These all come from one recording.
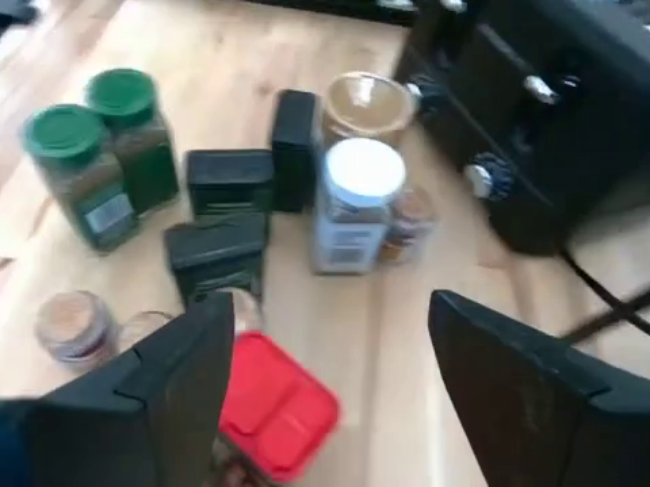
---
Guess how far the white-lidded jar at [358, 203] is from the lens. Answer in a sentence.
The depth at the white-lidded jar at [358, 203] is 26.2 cm.
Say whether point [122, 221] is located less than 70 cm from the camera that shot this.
yes
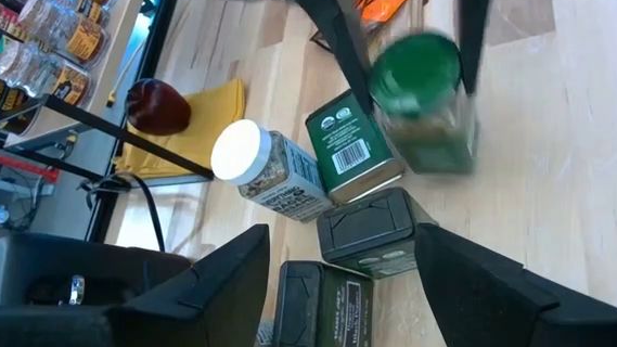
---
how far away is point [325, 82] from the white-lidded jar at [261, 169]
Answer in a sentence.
Point [325, 82] lies at a distance from the white-lidded jar at [261, 169] of about 16.7 cm.
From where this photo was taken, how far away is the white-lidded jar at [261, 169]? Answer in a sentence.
As far as I can tell, the white-lidded jar at [261, 169] is 23.4 cm from the camera.
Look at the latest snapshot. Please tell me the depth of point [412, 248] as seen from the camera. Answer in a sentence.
In camera coordinates, point [412, 248] has a depth of 20.0 cm.
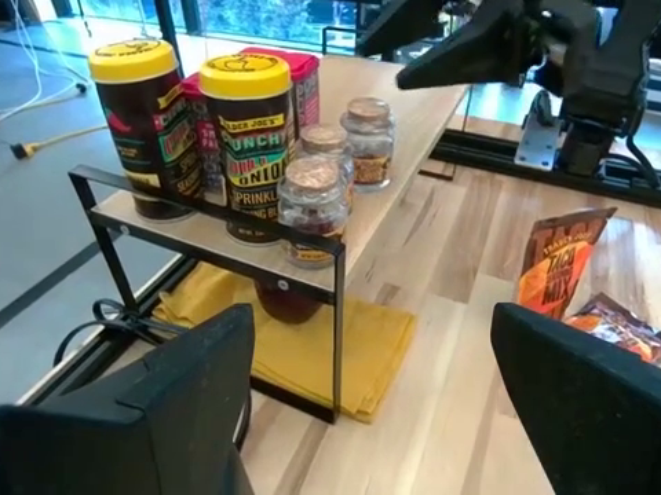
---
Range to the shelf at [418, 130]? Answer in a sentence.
From where the picture was taken, the shelf at [418, 130] is about 42.1 cm away.
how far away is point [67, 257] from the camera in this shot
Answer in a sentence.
The photo places point [67, 257] at a depth of 167.7 cm.
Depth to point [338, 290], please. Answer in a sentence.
From the lens, point [338, 290] is about 25.9 cm away.
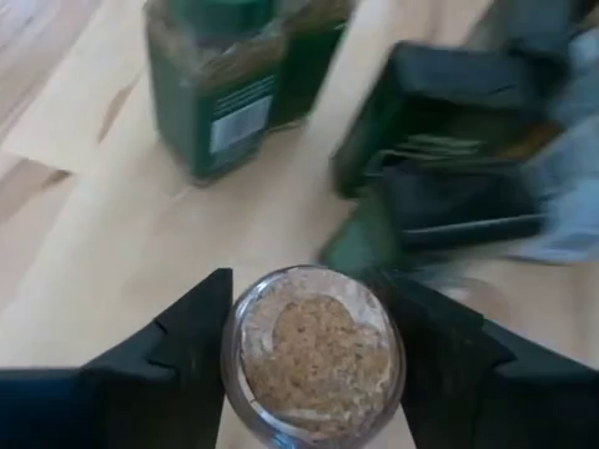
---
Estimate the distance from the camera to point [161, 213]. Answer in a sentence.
From where the picture was taken, point [161, 213] is about 19.7 cm away.
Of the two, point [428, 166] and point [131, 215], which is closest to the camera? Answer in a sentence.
Looking at point [428, 166] and point [131, 215], the camera sits closer to point [428, 166].
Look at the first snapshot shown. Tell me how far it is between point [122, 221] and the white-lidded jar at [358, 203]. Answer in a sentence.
The actual distance between point [122, 221] and the white-lidded jar at [358, 203] is close to 17.4 cm.
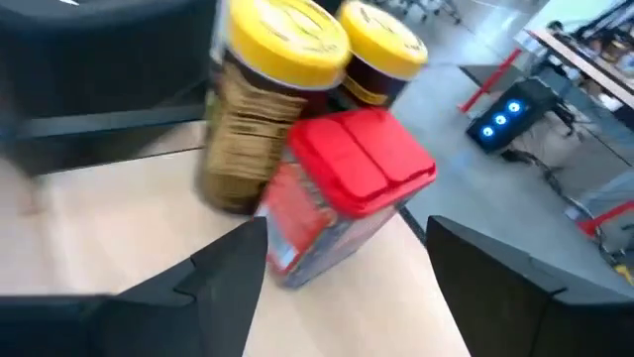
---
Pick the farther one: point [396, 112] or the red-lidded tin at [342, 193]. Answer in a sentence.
Of the pair point [396, 112] and the red-lidded tin at [342, 193], the one farther out is point [396, 112].
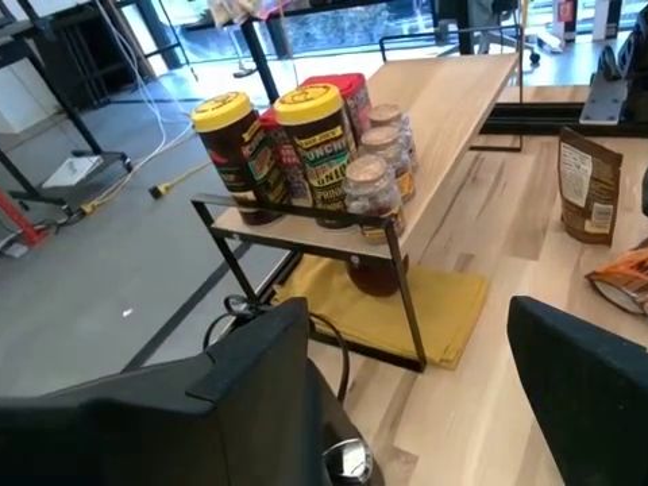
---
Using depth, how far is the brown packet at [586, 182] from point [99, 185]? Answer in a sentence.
The real-world distance between the brown packet at [586, 182] and point [99, 185] is approximately 312.0 cm.
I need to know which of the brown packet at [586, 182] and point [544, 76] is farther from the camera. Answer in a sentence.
Between the brown packet at [586, 182] and point [544, 76], the object deeper in the scene is point [544, 76].
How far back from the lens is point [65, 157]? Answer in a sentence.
The depth of point [65, 157] is 341.4 cm.
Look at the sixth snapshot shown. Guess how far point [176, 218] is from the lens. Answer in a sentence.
The camera is separated from point [176, 218] by 242.7 cm.
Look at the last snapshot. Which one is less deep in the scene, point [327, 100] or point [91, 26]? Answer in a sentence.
In the depth comparison of point [327, 100] and point [91, 26], the closer one is point [327, 100].
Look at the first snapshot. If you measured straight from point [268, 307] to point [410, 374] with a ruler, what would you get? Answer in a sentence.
Taking depth into account, point [268, 307] and point [410, 374] are 11.1 cm apart.
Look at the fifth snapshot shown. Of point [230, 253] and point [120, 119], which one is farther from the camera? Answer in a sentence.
Checking point [120, 119] against point [230, 253], the farther from the camera turns out to be point [120, 119].
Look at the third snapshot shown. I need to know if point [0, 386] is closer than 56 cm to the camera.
no
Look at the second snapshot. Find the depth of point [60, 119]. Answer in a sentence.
The range from the camera to point [60, 119] is 33.5 cm.
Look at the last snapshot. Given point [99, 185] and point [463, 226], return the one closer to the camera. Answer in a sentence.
Of the two, point [99, 185] and point [463, 226], the one nearest the camera is point [463, 226].
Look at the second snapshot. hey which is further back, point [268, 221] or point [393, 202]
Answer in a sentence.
Checking point [268, 221] against point [393, 202], the farther from the camera turns out to be point [268, 221].
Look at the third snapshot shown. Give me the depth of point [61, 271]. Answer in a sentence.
The photo places point [61, 271] at a depth of 161.2 cm.
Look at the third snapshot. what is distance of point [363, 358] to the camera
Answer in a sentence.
From where the picture was taken, point [363, 358] is about 39.2 cm away.
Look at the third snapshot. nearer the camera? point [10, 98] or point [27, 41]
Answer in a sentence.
Of the two, point [10, 98] and point [27, 41], the one nearest the camera is point [10, 98].
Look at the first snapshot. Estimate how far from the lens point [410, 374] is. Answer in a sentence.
Along the camera's viewing axis, point [410, 374] is 31.1 cm out.
